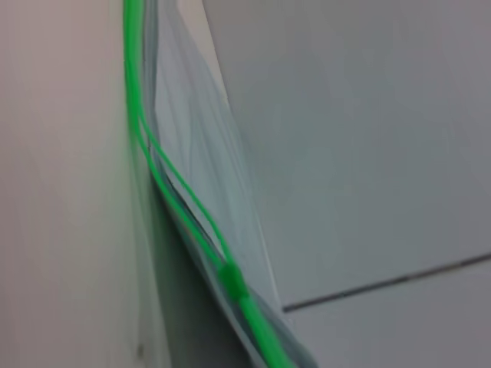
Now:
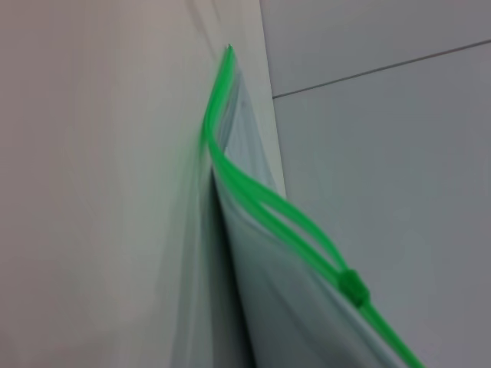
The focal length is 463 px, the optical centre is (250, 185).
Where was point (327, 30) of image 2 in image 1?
out of view
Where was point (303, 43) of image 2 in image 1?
out of view
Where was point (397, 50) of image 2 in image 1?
out of view
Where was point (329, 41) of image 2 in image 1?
out of view
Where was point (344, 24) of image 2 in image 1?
out of view
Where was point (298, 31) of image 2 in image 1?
out of view
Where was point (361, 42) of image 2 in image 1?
out of view
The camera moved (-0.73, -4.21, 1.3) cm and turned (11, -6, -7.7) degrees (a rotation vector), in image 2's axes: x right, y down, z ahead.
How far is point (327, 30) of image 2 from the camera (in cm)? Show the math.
Same point in image 1: out of view, so can't triangulate
Estimated depth ≈ 54.3 cm
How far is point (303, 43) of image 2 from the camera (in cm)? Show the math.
Same point in image 1: out of view, so can't triangulate
Estimated depth ≈ 55.3 cm
